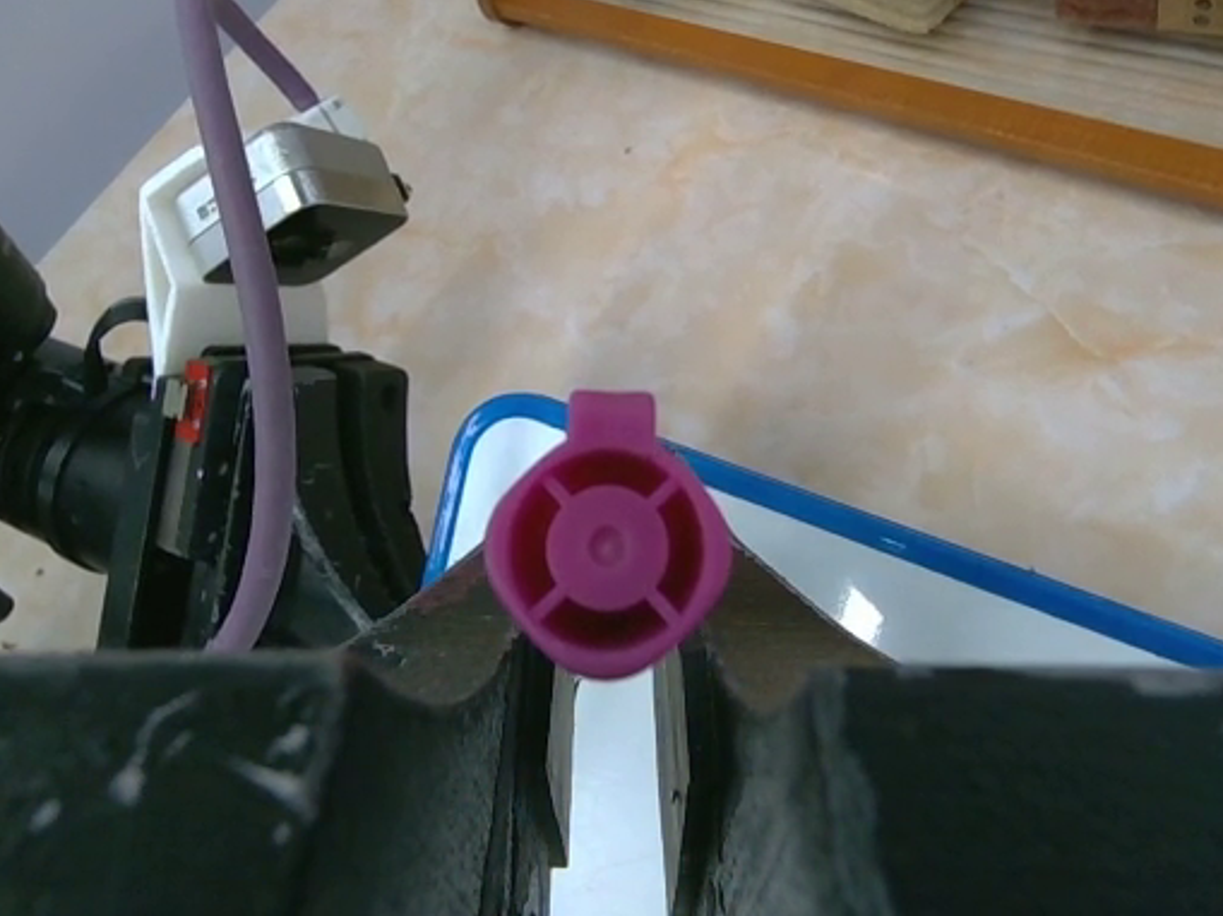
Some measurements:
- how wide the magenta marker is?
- My estimate is 16 millimetres.
